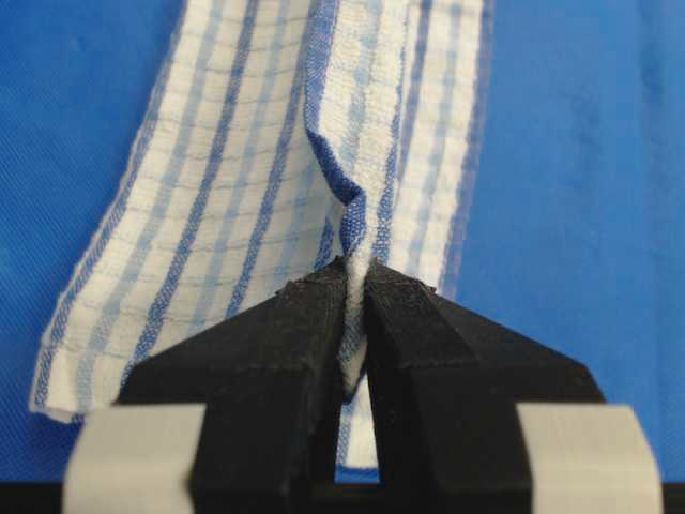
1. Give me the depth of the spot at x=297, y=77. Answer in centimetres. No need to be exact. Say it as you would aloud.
twenty-eight centimetres
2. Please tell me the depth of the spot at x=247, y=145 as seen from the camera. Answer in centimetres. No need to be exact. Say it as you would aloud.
twenty-seven centimetres
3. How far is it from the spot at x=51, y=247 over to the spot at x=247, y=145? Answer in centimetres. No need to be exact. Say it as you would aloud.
eight centimetres
